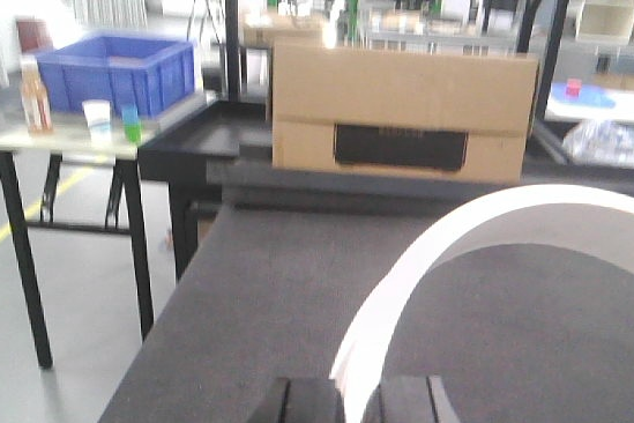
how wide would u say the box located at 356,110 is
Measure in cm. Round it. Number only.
22
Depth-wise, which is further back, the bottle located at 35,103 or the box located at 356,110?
bottle
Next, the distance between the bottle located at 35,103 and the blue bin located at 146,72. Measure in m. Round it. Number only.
0.30
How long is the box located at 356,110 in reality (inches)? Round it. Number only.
18
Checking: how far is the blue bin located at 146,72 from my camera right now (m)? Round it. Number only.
1.59
